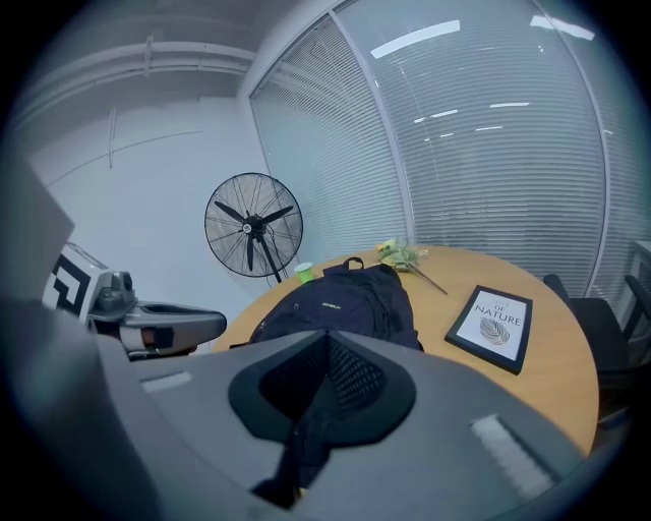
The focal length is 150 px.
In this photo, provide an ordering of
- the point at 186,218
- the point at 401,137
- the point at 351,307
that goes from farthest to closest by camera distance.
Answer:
the point at 186,218 > the point at 401,137 > the point at 351,307

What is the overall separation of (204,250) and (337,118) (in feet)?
4.540

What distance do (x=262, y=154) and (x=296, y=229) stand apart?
85.3 centimetres

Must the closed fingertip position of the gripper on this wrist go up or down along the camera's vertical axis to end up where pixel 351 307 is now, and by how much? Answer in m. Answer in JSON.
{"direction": "down", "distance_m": 0.067}

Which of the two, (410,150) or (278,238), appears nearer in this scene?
(410,150)

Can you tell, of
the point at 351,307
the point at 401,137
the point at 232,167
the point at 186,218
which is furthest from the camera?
the point at 232,167

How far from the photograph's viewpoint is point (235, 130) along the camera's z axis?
3.429ft

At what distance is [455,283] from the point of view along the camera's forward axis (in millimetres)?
352

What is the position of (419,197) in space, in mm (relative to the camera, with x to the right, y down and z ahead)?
(447, -293, 660)

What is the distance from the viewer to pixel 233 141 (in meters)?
1.060

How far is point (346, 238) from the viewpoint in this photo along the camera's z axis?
104.4 centimetres

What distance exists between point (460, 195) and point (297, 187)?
1.054 m

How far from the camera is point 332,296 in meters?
0.394

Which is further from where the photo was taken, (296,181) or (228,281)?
(228,281)

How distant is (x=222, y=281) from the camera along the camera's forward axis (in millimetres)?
1210

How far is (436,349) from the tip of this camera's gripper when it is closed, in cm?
25.9

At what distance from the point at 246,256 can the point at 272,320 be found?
934 mm

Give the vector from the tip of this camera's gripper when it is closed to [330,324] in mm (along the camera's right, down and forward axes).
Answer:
(12, 98, 228)

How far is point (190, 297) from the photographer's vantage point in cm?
105.5

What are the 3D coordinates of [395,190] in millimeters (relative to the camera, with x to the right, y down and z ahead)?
(346, -347, 721)

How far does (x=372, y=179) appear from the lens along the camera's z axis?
0.766m

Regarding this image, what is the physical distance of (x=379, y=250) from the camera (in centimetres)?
58.2

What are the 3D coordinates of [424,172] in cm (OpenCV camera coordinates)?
(45.1, -39.9, 59.5)

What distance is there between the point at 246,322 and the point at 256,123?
1.645m

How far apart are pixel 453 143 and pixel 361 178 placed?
49.1 cm

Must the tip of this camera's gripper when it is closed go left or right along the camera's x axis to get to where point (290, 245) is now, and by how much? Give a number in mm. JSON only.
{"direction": "left", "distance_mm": 275}

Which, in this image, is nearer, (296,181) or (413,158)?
(413,158)
